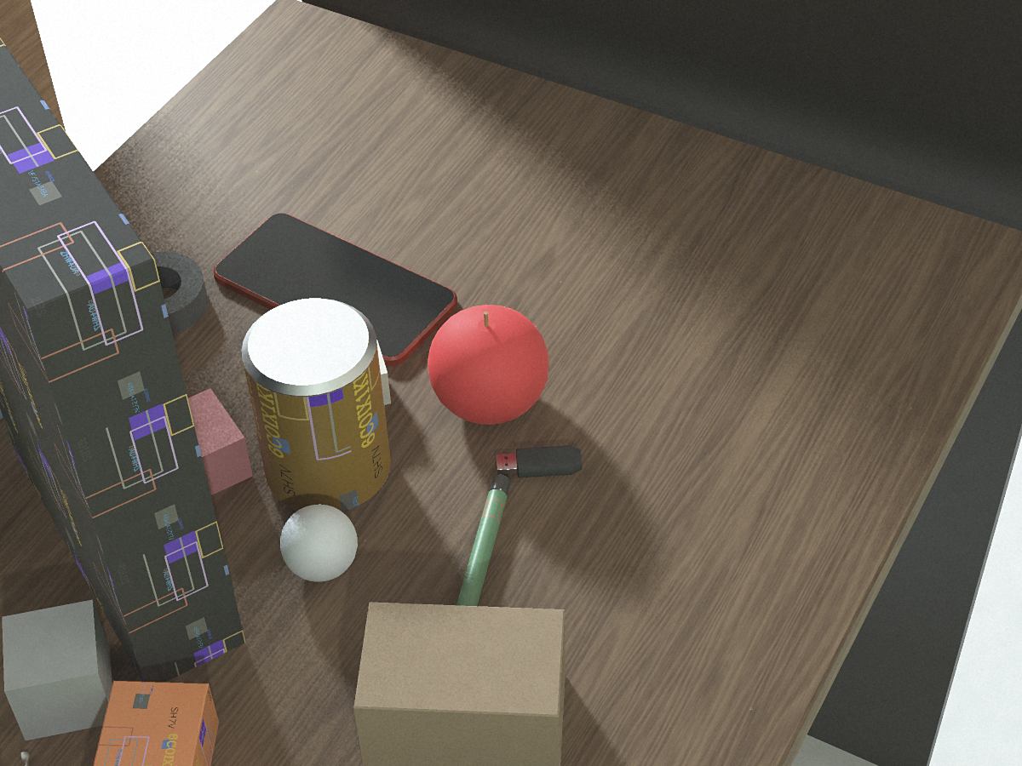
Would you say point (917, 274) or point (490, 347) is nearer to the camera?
point (490, 347)

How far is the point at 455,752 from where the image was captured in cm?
89.7

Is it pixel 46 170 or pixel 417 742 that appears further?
pixel 417 742

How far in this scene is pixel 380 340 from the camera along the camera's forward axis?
1114 millimetres

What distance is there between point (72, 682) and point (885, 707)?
3.228 feet

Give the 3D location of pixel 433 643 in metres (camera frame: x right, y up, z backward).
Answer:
(-0.039, -0.131, -0.896)

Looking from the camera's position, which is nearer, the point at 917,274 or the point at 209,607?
the point at 209,607

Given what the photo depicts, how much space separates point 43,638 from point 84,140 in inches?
64.39

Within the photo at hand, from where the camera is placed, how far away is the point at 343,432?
980 mm

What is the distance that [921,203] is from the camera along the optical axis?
1.200m

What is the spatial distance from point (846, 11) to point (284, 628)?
0.553 metres

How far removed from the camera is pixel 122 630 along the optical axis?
938 millimetres

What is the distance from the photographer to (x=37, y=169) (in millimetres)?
803

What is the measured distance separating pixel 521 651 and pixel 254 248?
401 millimetres

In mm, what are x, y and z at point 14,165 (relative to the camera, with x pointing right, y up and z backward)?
(-224, 98, -805)

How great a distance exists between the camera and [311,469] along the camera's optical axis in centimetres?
99.7

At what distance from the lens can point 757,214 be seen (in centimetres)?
119.7
